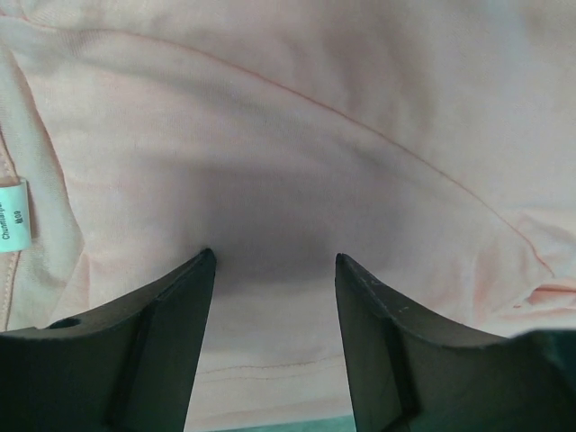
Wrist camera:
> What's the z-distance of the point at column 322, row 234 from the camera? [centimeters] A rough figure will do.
Approximately 16 cm.
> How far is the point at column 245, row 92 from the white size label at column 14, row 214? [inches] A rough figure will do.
Just about 4 in.
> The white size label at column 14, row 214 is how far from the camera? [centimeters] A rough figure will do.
The white size label at column 14, row 214 sits about 13 cm away.
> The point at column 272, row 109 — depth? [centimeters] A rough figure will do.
Roughly 13 cm from the viewpoint.
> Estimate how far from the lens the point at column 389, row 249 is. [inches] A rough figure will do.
Its depth is about 7 in.
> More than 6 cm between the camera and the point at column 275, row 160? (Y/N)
Y
